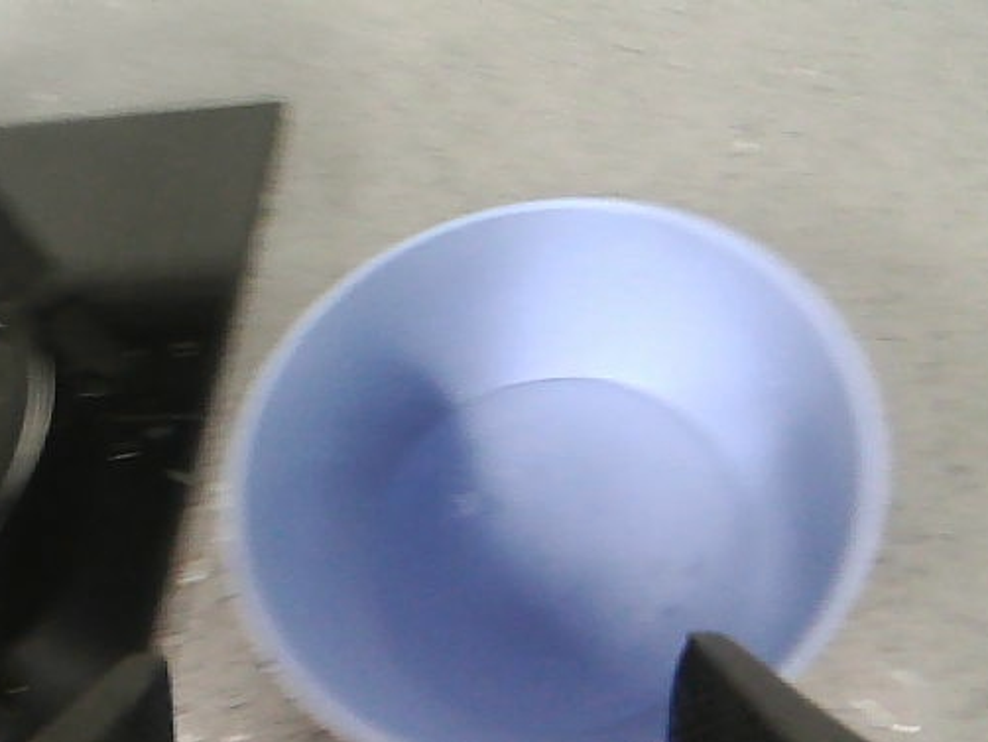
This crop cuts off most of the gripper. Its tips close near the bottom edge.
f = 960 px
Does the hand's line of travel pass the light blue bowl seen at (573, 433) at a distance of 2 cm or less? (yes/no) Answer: no
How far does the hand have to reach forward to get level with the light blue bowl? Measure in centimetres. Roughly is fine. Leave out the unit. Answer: 17
